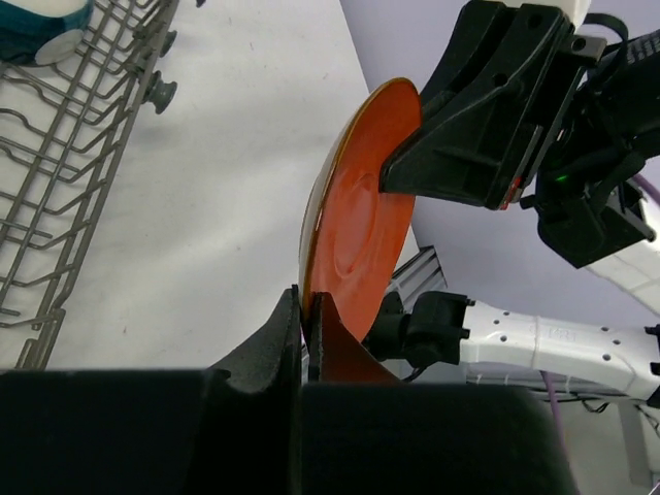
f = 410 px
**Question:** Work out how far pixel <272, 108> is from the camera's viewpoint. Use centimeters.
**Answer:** 52.2 centimeters.

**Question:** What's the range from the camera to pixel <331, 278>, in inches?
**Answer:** 6.4 inches.

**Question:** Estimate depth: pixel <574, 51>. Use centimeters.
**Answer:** 20.2 centimeters.

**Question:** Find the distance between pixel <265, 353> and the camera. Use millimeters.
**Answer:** 87 millimeters.

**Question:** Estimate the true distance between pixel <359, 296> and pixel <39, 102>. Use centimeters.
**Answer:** 30.3 centimeters.

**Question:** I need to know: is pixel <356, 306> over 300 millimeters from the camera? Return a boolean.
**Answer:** False

